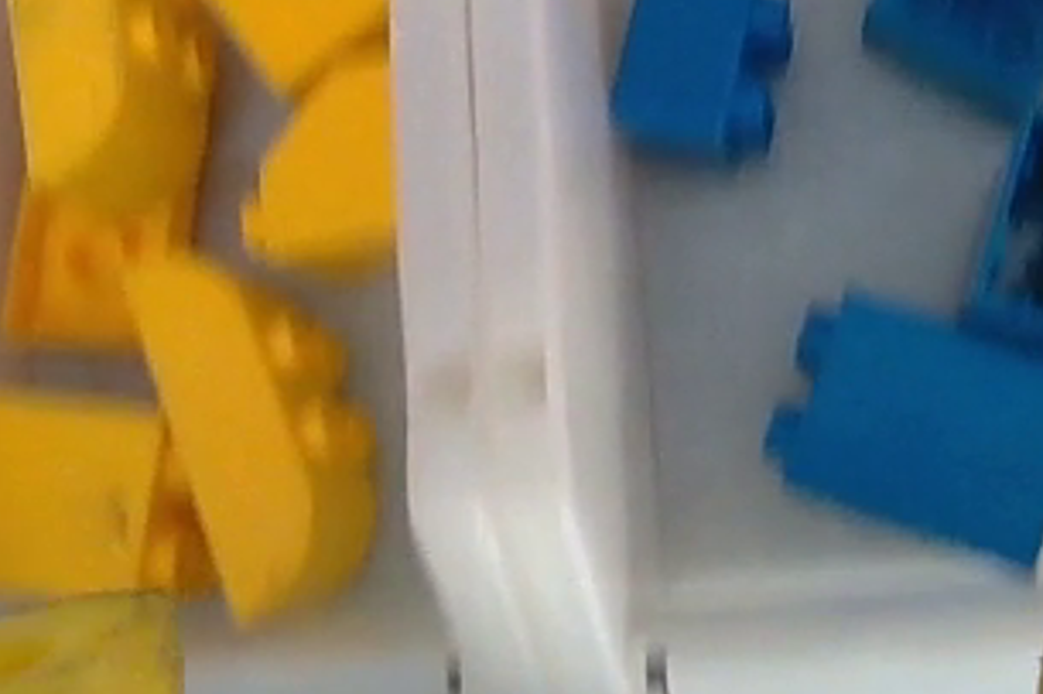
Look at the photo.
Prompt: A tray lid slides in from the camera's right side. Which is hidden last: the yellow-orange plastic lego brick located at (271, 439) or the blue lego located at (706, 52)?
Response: The yellow-orange plastic lego brick

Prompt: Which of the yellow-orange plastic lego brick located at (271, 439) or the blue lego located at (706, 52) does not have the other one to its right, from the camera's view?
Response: The blue lego

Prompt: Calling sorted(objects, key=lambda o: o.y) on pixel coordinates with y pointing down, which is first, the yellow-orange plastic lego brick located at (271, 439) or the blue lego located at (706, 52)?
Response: The blue lego

